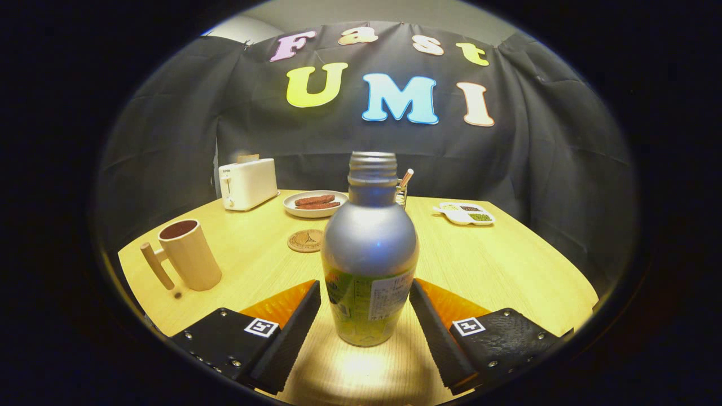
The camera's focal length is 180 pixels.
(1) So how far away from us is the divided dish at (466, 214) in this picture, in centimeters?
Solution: 44.7 centimeters.
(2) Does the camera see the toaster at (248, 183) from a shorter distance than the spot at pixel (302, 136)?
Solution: Yes.
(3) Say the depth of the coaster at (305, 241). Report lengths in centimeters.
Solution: 33.6 centimeters.
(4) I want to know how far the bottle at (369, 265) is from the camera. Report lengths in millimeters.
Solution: 89 millimeters.
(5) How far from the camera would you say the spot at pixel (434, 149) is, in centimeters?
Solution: 68.7 centimeters.
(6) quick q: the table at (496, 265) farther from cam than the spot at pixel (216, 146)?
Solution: No.
